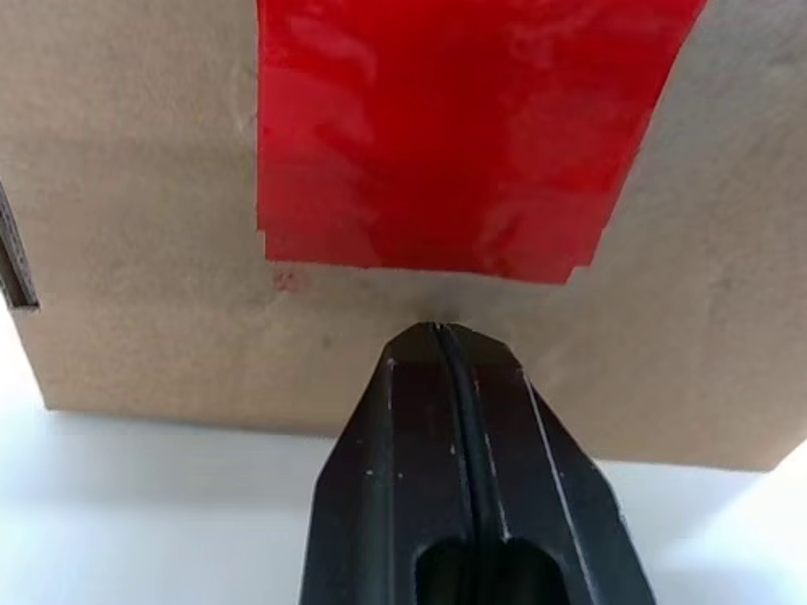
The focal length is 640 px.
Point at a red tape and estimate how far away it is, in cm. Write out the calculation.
Position in the image: (469, 94)
Edge pixels: (258, 80), (651, 114)
Apparent span = sqrt((651 - 258)**2 + (114 - 80)**2) = 394 px
Actual span ~ 4.3 cm
Distance from the camera = focal length * actual span / apparent span = 640 * 4.3 / 394 = 7.0 cm
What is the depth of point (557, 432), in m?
0.067
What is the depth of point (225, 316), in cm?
9.2
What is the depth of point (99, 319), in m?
0.092
